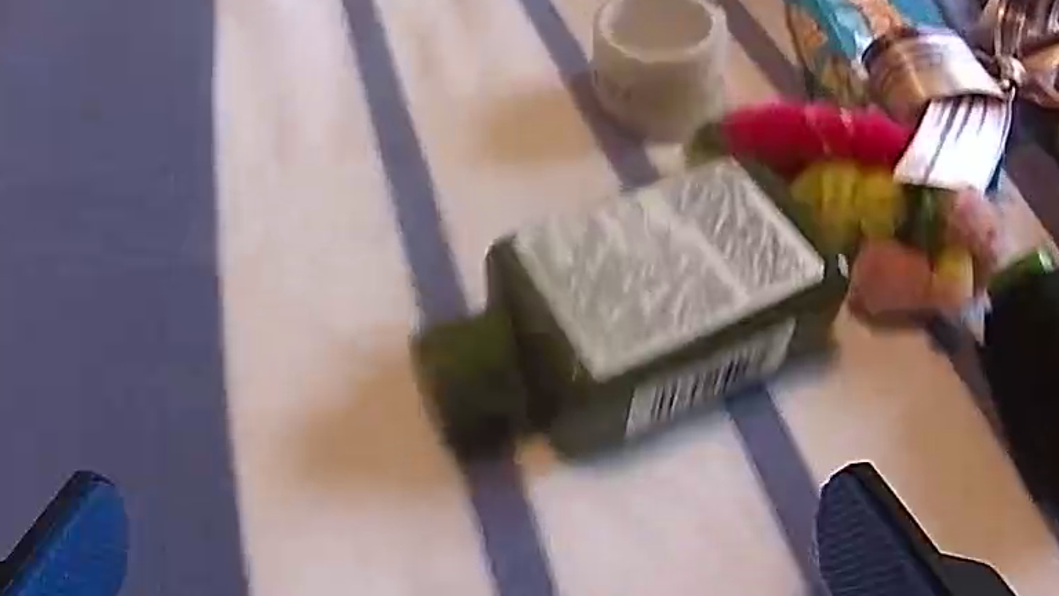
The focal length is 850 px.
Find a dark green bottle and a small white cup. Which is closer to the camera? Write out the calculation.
Dark green bottle: pixel (637, 309), depth: about 13.7 cm
Small white cup: pixel (661, 61), depth: about 18.4 cm
Compare the depths: 13.7 < 18.4
Closer: dark green bottle
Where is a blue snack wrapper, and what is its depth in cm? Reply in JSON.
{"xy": [844, 20], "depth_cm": 19.6}
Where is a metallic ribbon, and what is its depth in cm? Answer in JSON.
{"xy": [1016, 54], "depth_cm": 19.4}
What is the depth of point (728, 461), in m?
0.143
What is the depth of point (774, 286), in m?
0.139
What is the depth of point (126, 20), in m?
0.252
